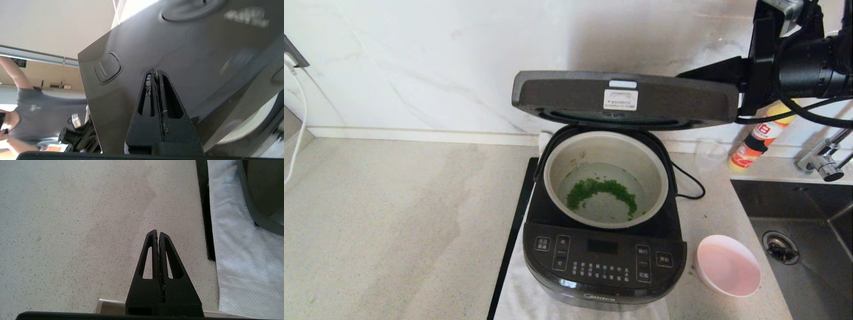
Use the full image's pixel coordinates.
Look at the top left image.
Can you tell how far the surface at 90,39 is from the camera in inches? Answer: That's 42.3 in.
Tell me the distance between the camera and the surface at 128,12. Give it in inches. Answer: About 36.2 in from the camera.
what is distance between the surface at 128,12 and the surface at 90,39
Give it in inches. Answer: approx 14.2 in
